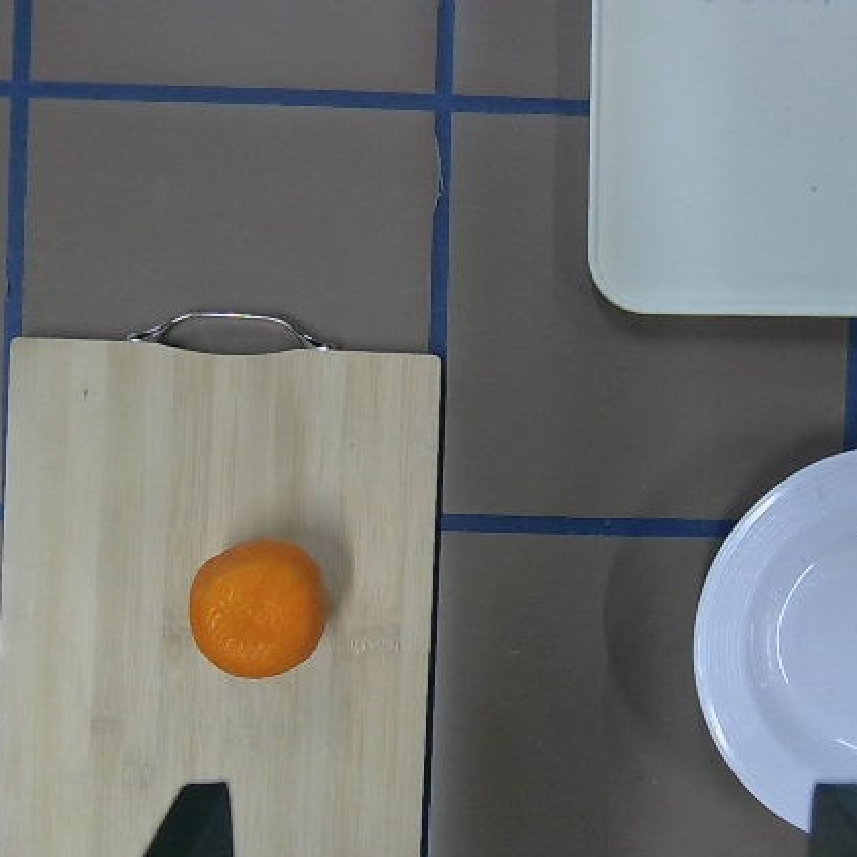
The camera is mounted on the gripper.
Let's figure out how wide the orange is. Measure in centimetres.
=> 6.8 centimetres
